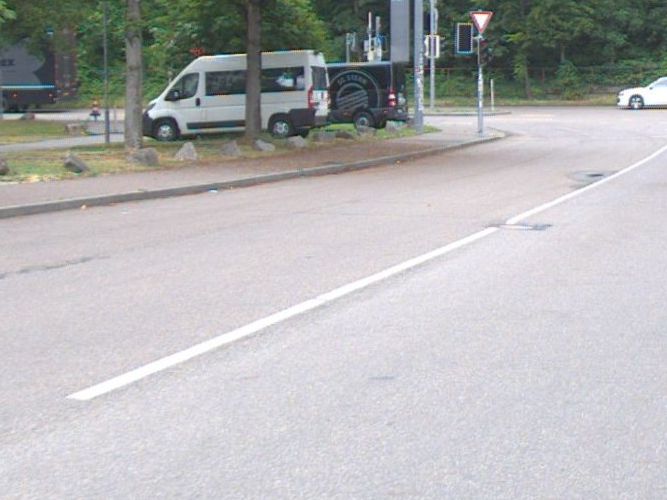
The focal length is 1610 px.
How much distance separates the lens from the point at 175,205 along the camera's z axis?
2343 cm

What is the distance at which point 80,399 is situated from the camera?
861cm

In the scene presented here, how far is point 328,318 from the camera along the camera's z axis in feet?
38.8

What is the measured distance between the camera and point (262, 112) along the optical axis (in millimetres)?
42994

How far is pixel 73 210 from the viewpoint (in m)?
22.5

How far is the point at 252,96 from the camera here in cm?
4290

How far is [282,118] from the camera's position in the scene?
46.8 m

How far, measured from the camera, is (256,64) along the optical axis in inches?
1682
